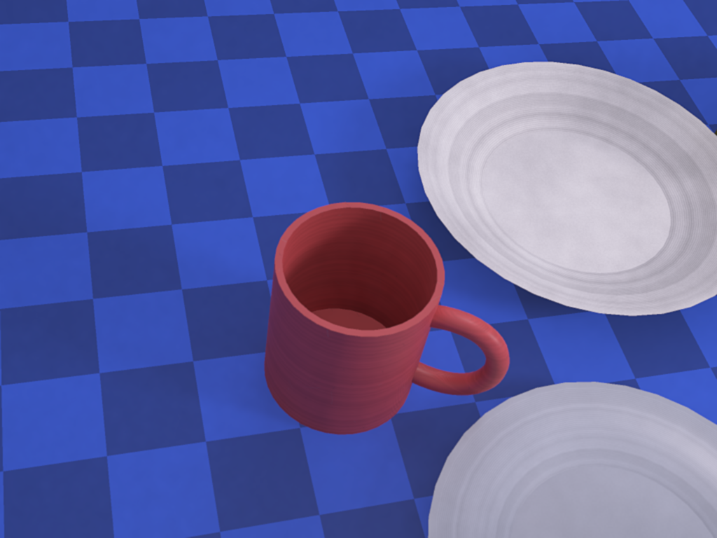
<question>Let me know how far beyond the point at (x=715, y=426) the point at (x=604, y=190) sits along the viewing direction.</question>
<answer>Approximately 105 mm.</answer>
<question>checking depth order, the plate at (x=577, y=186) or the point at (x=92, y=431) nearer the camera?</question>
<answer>The point at (x=92, y=431), by the look of it.</answer>
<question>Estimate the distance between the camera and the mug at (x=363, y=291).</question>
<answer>455 mm, roughly.</answer>
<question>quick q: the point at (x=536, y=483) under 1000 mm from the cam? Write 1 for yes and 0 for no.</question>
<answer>1</answer>
